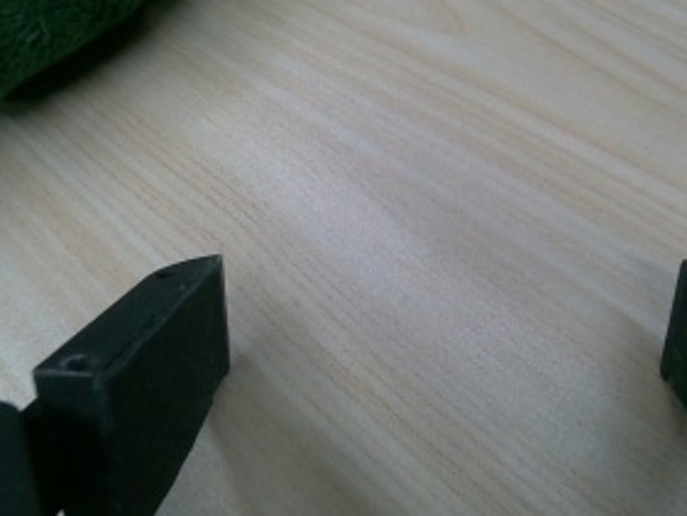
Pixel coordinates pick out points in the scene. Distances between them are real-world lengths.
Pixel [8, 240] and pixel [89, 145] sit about 3 cm from each other.
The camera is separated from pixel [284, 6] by 15 cm.
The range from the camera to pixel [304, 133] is 13 cm.
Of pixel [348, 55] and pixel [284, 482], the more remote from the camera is pixel [348, 55].
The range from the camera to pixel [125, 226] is 12 cm.
